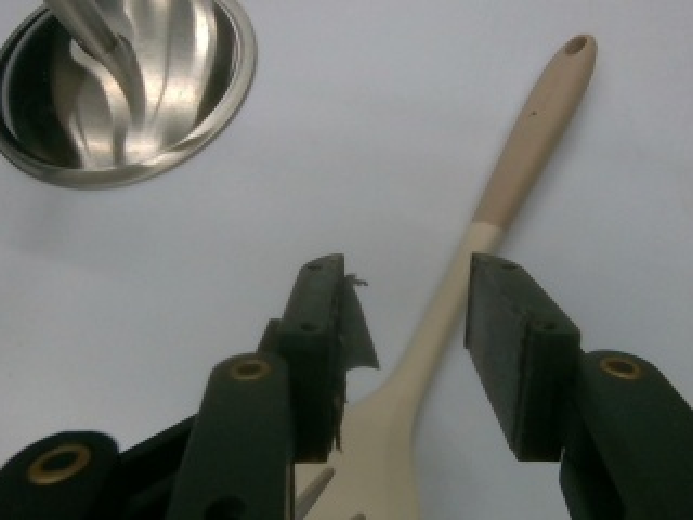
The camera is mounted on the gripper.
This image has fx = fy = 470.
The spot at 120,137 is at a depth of 0.240 meters.
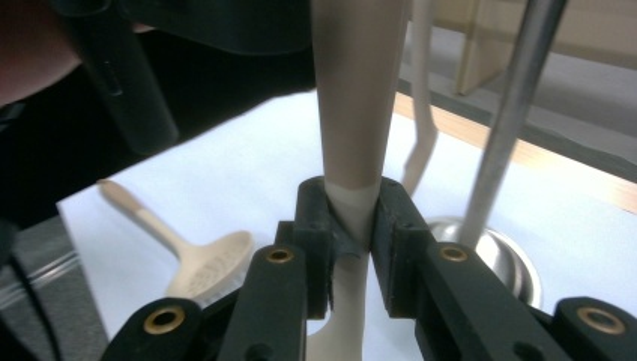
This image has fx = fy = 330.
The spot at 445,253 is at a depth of 0.071 meters.
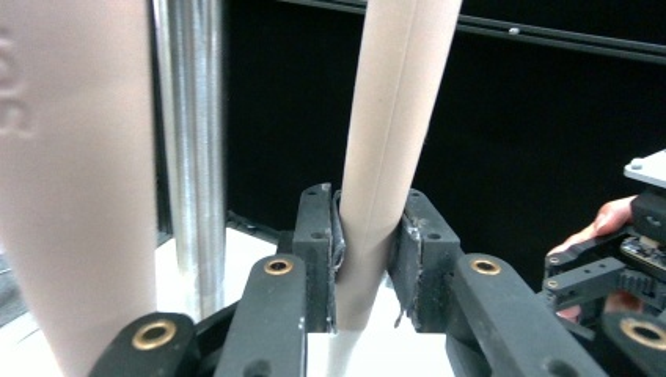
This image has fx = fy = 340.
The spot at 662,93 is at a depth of 0.786 meters.
